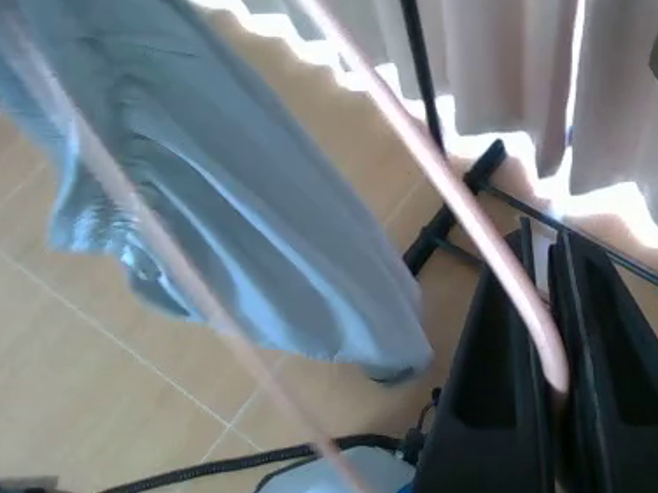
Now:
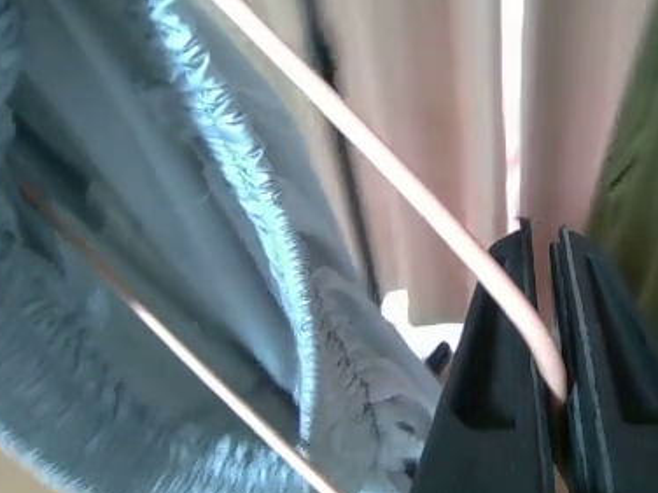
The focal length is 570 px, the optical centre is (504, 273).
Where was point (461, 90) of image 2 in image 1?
out of view
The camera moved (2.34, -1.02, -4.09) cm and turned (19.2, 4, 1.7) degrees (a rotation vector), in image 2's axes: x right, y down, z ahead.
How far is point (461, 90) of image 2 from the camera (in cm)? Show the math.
Same point in image 1: out of view, so can't triangulate
Depth by eye: about 73.9 cm
